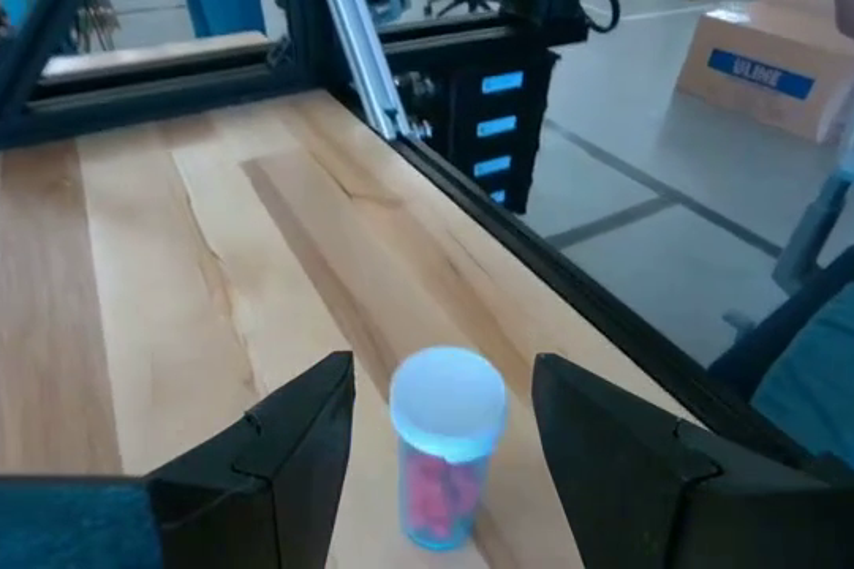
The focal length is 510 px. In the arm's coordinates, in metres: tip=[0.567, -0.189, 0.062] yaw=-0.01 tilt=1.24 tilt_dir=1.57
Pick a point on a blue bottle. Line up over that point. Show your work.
Blue bottle: at (442, 446)
Spot straight below the gripper: (452, 400)
Gap right in the picture ≈ -0.003 m
Gap up in the picture ≈ -0.009 m
Picture right, in the arm's axes = (cos(yaw), sin(yaw)) = (cos(-0.01), sin(-0.01)) = (1.000, -0.010)
Picture up, in the arm's axes = (-sin(yaw), cos(yaw)) = (0.010, 1.000)
Move = gap right * picture right + gap up * picture up = -0.003 * (1.000, -0.010) + (-0.009) * (0.010, 1.000) = (-0.003, -0.009) m
Target = tip + move = (0.567, -0.189) + (-0.003, -0.009) = (0.564, -0.198) m
Distance to move = sqrt((-0.003)^2 + (-0.009)^2) = 0.009 m
Lined up before the move (within 0.02 m)? 0.009 < 0.02, so yes
